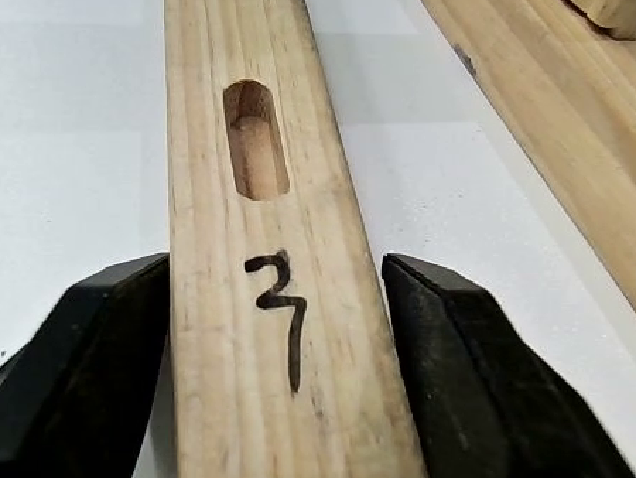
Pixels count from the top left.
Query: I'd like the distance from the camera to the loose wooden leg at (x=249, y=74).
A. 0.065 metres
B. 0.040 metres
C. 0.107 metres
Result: C
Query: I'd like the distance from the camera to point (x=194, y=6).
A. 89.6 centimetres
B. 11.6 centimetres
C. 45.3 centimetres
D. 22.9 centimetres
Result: B
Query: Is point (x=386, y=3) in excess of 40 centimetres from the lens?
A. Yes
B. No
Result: B
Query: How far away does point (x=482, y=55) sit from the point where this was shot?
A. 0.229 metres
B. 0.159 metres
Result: B
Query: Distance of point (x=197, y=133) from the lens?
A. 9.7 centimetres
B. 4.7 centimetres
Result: A
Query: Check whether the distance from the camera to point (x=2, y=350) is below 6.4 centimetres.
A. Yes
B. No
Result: B
